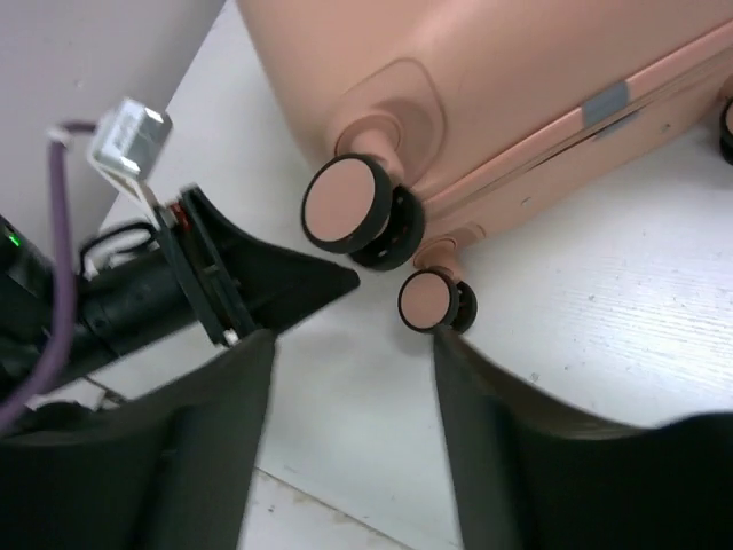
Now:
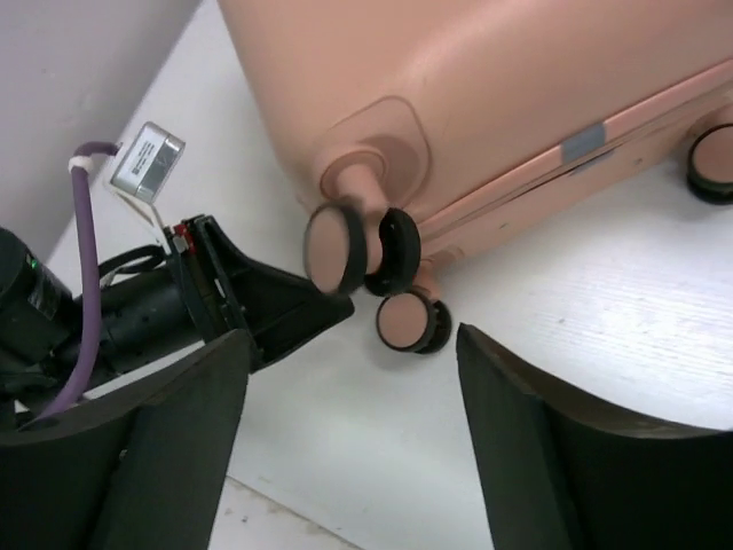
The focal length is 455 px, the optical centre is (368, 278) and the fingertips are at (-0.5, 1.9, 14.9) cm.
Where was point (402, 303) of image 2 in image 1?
[424, 283]
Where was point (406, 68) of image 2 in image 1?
[417, 30]
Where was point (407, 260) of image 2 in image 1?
[414, 231]
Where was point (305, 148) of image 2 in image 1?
[319, 118]
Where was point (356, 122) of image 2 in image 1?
[369, 85]
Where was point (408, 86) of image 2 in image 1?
[420, 48]
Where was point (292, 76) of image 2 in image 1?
[304, 48]
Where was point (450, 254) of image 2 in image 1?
[471, 233]
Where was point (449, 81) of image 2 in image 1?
[461, 40]
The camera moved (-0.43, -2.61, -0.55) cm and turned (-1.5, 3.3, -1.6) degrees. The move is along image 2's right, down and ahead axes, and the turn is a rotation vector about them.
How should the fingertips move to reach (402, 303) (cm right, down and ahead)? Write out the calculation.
Same point in image 1: (424, 283)
Lens distortion: small
Corrected for the turn = (424, 283) rotated by (1.5, -3.3, 1.6) degrees = (398, 272)
Disparity in y = 272 − 303 = -31 px
Pixels from centre = 272 − 278 = -6 px
Depth = (focal length × move down − pixels from centre × move ahead) / disparity = (455 × (-2.61) − (-6) × (-0.55)) / (-31) = (-1187.55 − 3.3) / (-31) = -1190.85 / (-31) = 38.4 cm
Right of the camera = (x − centre x) × depth / focal length = (402 − 368) × 38.4 / 455 = 2.9 cm
Down from the camera = (y − centre y) × depth / focal length = (303 − 278) × 38.4 / 455 = 2.1 cm
Offset = (right, down, depth) − fingertips = (2.9, 2.1, 38.4) − (-0.5, 1.9, 14.9) = (3.4, 0.2, 23.5) cm
Would closing now pinch that exact spot? no
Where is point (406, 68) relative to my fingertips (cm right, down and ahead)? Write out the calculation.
Same point in image 1: (417, 30)
Lens distortion: small
Corrected for the turn = (417, 30) rotated by (1.5, -3.3, 1.6) degrees = (398, 17)
Disparity in y = 17 − 68 = -51 px
Pixels from centre = 17 − 278 = -261 px
Depth = (focal length × move down − pixels from centre × move ahead) / disparity = (455 × (-2.61) − (-261) × (-0.55)) / (-51) = (-1187.55 − 143.55) / (-51) = -1331.1 / (-51) = 26.1 cm
Right of the camera ≈ 2.2 cm
Down from the camera ≈ -12.2 cm
Offset = (right, down, depth) − fingertips = (2.2, -12.2, 26.1) − (-0.5, 1.9, 14.9) = (2.7, -14.1, 11.2) cm
Would closing now pinch that exact spot? no
